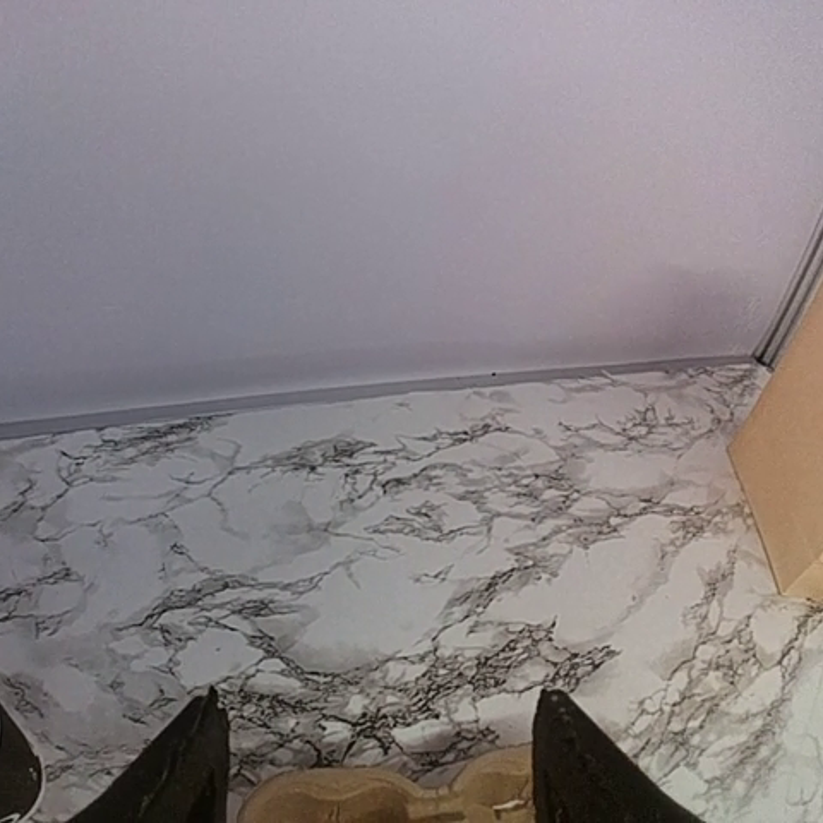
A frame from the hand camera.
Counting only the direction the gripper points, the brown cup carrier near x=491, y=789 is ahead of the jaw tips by 108 mm.
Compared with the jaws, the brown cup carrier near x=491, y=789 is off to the right.
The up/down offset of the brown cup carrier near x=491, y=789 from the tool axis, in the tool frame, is 223 mm down.
